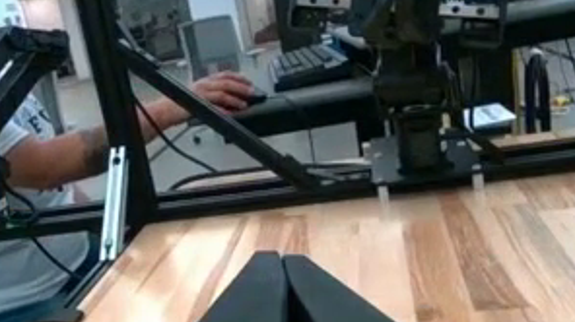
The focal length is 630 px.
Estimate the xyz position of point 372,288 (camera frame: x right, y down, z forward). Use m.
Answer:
(0.071, 0.109, 0.551)

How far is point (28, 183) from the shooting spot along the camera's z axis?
2.964ft

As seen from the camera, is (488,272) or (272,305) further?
(488,272)

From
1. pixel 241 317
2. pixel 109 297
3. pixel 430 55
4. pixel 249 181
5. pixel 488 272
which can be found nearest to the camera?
pixel 241 317

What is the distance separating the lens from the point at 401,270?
57.5cm

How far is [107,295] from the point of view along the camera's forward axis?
620mm

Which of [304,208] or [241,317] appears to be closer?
[241,317]

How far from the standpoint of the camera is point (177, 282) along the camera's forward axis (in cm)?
62.5

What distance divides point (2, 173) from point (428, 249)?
605 millimetres

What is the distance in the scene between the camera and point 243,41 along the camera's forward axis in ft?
17.916

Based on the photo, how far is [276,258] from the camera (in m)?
0.104

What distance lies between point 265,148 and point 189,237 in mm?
142

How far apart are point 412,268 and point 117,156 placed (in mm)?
396

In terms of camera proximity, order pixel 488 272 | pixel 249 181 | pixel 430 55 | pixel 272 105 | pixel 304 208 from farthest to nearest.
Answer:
pixel 272 105, pixel 249 181, pixel 304 208, pixel 430 55, pixel 488 272

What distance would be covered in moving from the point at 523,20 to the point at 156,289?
2.983 ft

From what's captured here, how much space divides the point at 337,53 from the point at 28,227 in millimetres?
770

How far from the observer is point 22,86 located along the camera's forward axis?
90.2cm

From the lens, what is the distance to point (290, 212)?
770mm

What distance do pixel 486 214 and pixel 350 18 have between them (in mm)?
259

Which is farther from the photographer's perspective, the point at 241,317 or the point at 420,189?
the point at 420,189

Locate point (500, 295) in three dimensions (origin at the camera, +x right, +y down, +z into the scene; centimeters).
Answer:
(16.5, 10.6, 50.9)

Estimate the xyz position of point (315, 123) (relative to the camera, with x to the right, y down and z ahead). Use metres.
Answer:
(0.048, -0.068, 1.148)

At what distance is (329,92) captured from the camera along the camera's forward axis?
1153 mm
